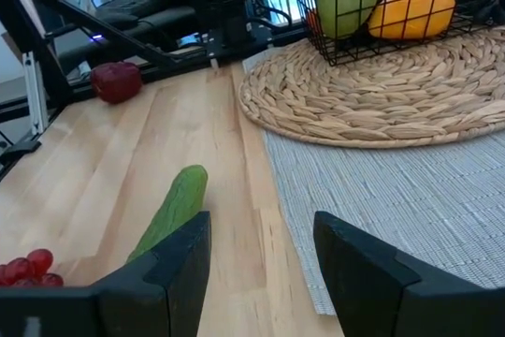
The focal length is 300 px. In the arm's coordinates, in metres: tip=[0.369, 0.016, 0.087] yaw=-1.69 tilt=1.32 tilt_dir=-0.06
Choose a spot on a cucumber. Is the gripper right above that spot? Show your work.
Cucumber: pixel (180, 207)
Spot straight below the gripper: below the picture
Gap right in the picture ≈ -0.071 m
Gap up in the picture ≈ 0.095 m
Picture right, in the arm's axes = (cos(yaw), sin(yaw)) = (cos(-1.69), sin(-1.69)) = (-0.119, -0.993)
Picture up, in the arm's axes = (-sin(yaw), cos(yaw)) = (0.993, -0.119)
Move = gap right × picture right + gap up × picture up = -0.071 × (-0.119, -0.993) + 0.095 × (0.993, -0.119) = (0.103, 0.059) m
Target = tip + move = (0.369, 0.016) + (0.103, 0.059) = (0.472, 0.075) m
Length of the move = √(0.103² + 0.059²) = 0.119 m
Lined up (within 0.02 m)? 0.119 ≥ 0.02, so no
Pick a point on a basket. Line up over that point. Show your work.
Basket: pixel (359, 29)
Spot straight below the gripper: below the picture
Gap right in the picture ≈ 0.141 m
Gap up in the picture ≈ 0.339 m
Picture right, in the arm's axes = (cos(yaw), sin(yaw)) = (cos(-1.69), sin(-1.69)) = (-0.119, -0.993)
Picture up, in the arm's axes = (-sin(yaw), cos(yaw)) = (0.993, -0.119)
Move = gap right × picture right + gap up × picture up = 0.141 × (-0.119, -0.993) + 0.339 × (0.993, -0.119) = (0.320, -0.180) m
Target = tip + move = (0.369, 0.016) + (0.320, -0.180) = (0.689, -0.164) m
Length of the move = √(0.320² + (-0.180)²) = 0.367 m
Lined up before the move (within 0.02 m)? 0.367 ≥ 0.02, so no
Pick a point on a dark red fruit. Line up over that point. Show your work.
Dark red fruit: pixel (19, 268)
Spot straight below the gripper: below the picture
Gap right in the picture ≈ -0.178 m
Gap up in the picture ≈ 0.052 m
Picture right, in the arm's axes = (cos(yaw), sin(yaw)) = (cos(-1.69), sin(-1.69)) = (-0.119, -0.993)
Picture up, in the arm's axes = (-sin(yaw), cos(yaw)) = (0.993, -0.119)
Move = gap right × picture right + gap up × picture up = -0.178 × (-0.119, -0.993) + 0.052 × (0.993, -0.119) = (0.073, 0.171) m
Target = tip + move = (0.369, 0.016) + (0.073, 0.171) = (0.442, 0.187) m
Length of the move = √(0.073² + 0.171²) = 0.186 m
Lined up before the move (within 0.02 m)? 0.186 ≥ 0.02, so no
